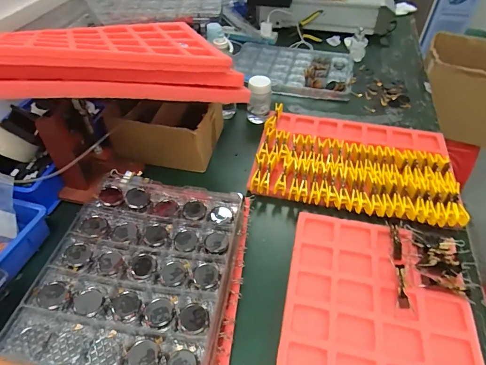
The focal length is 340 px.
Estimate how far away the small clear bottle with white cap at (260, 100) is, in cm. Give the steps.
Edges: (260, 75), (258, 124)
Physical span ≈ 14.7 cm
Span in pixels = √((260 - 258)² + (124 - 75)²) = 49 px
Depth = focal length · physical span / span in pixels = 340 · 14.7 / 49 = 102.0 cm
